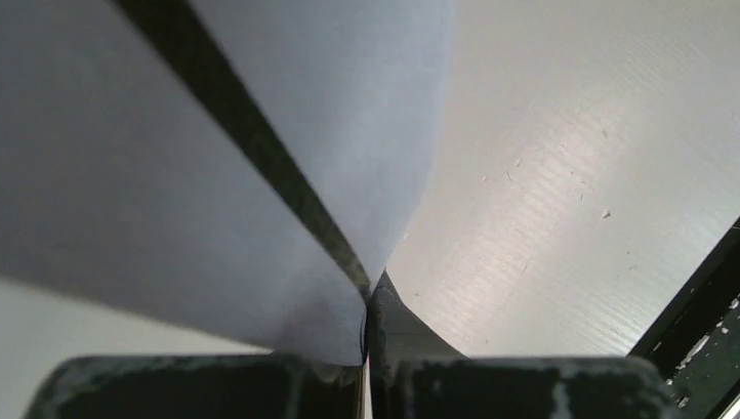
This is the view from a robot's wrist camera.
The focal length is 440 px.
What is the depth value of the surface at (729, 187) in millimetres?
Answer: approximately 253 mm
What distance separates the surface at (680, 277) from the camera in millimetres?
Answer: approximately 262 mm
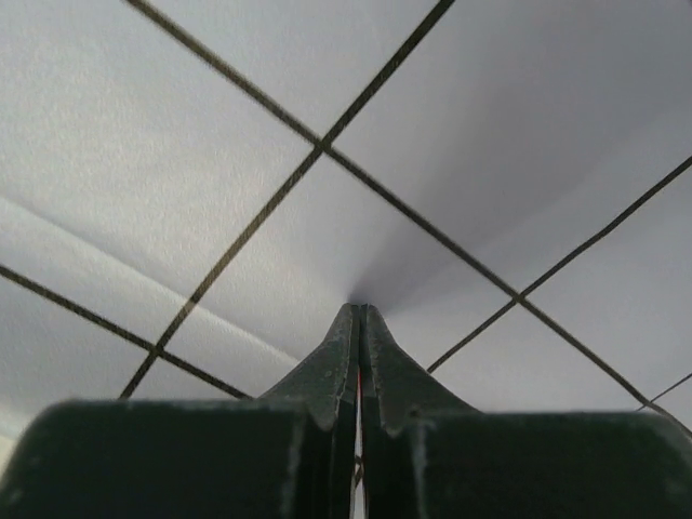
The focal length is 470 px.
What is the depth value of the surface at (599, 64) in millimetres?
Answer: approximately 116 mm
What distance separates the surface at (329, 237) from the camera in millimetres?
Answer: approximately 138 mm
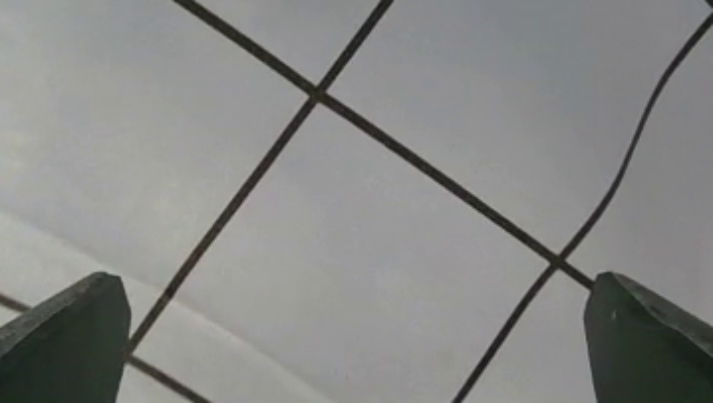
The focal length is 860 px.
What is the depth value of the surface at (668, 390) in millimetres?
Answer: approximately 110 mm
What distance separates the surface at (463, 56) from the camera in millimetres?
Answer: approximately 212 mm
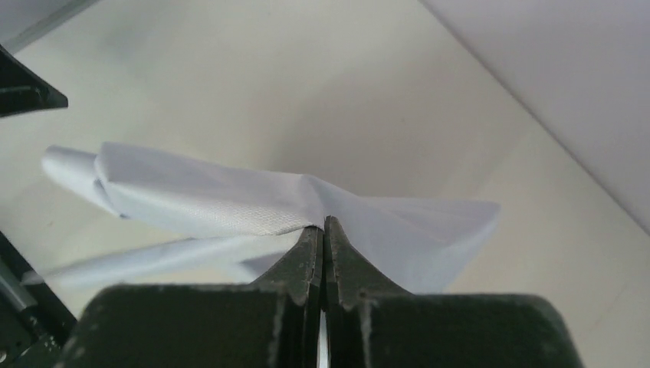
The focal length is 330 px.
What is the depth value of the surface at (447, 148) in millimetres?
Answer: approximately 523 mm
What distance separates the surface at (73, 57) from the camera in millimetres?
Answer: approximately 481 mm
